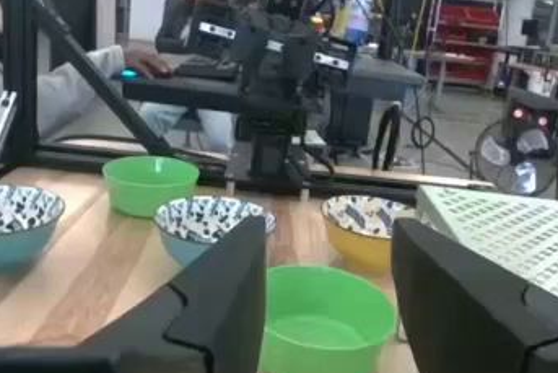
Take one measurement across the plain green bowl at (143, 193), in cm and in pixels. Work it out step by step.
Real span ≈ 10.1 cm
Opposite edges: (108, 187), (194, 187)
Span in the image = 194 - 108 = 86 px
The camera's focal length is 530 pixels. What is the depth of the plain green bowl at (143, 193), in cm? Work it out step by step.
Distance from the camera = focal length × real span / span in the image = 530 × 10.1 / 86 = 62.2 cm
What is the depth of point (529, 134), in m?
3.625
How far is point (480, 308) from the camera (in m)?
0.069
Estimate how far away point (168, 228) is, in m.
0.528
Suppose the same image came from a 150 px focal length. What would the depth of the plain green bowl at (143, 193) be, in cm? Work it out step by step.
Distance from the camera = focal length × real span / span in the image = 150 × 10.1 / 86 = 17.6 cm
